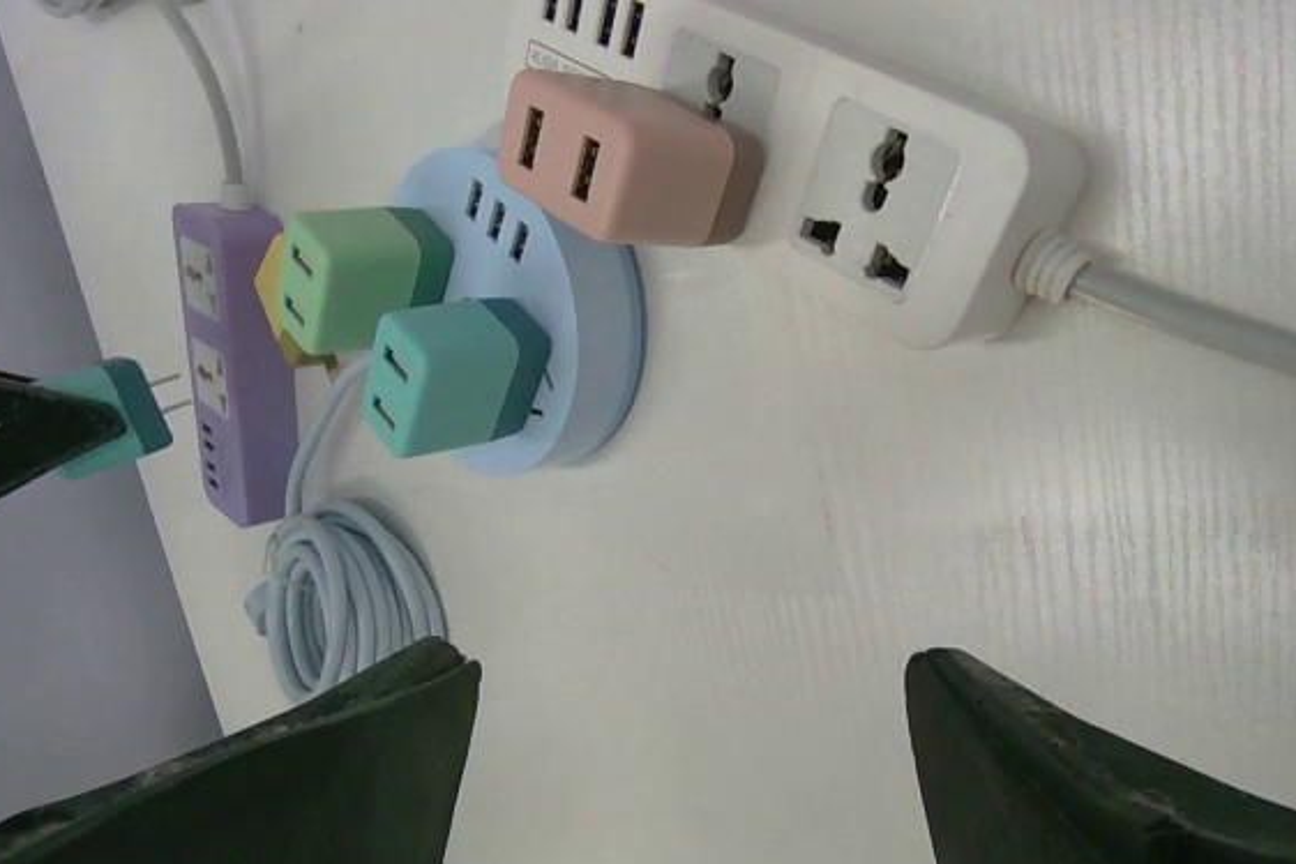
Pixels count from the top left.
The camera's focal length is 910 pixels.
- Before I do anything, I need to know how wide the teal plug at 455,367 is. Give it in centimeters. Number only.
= 5.3
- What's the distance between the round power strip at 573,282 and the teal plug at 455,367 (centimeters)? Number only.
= 4.3
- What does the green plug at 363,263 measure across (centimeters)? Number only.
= 5.0
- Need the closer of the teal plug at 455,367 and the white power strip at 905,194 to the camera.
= white power strip
